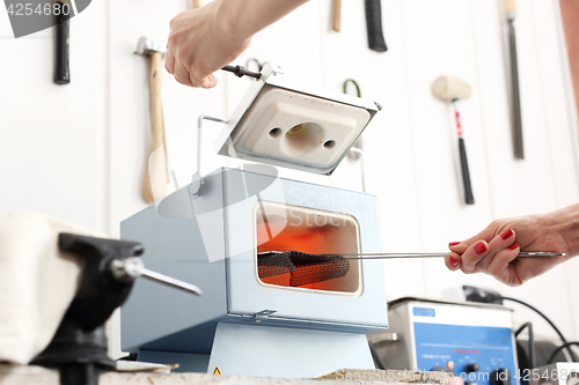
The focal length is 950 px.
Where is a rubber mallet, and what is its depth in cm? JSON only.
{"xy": [453, 96], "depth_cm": 197.0}
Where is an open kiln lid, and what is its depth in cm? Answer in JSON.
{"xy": [294, 125], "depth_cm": 122.4}
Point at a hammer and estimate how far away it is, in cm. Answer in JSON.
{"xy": [156, 125], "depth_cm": 153.4}
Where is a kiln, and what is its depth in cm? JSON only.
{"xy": [255, 226], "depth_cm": 120.8}
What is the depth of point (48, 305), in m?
0.86
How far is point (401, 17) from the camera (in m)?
2.01
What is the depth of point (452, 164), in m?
1.97
